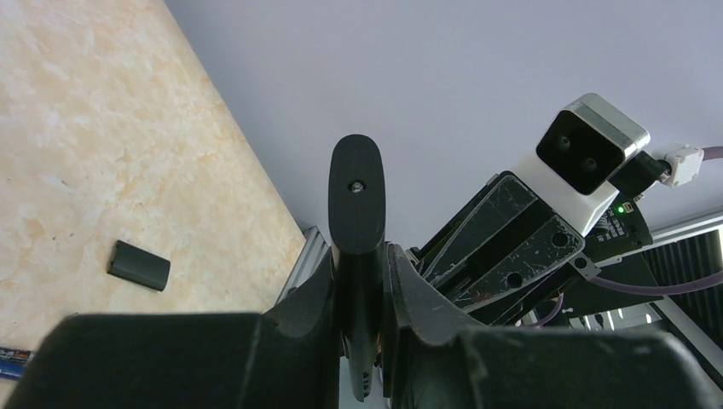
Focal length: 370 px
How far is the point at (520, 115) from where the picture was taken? Approx. 70.3 cm
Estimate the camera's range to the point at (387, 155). Approx. 76.3 cm
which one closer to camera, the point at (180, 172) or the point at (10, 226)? The point at (10, 226)
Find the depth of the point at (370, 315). Approx. 11.1 cm
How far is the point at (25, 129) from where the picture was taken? Approx. 34.4 cm
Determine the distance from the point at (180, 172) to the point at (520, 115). Approx. 60.1 cm
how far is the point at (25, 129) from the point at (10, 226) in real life Approx. 10.0 cm
